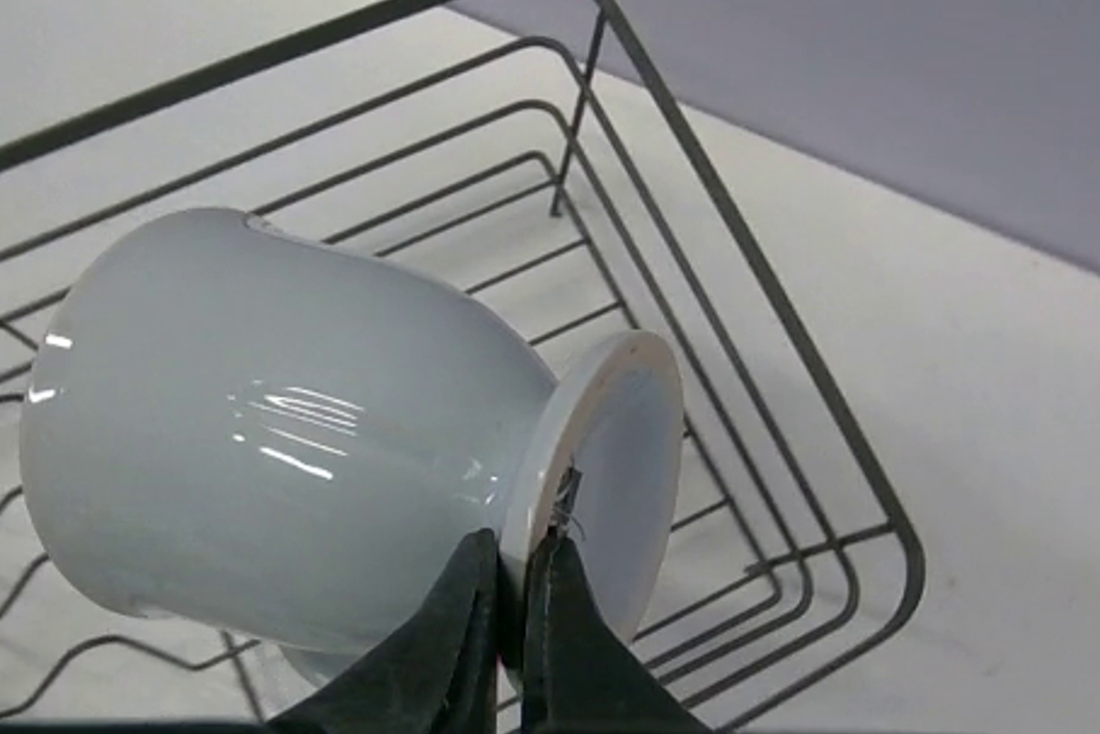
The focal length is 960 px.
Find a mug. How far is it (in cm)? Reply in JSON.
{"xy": [270, 427], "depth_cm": 15.3}
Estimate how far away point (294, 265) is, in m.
0.168
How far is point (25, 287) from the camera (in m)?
0.401
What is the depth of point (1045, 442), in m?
0.400
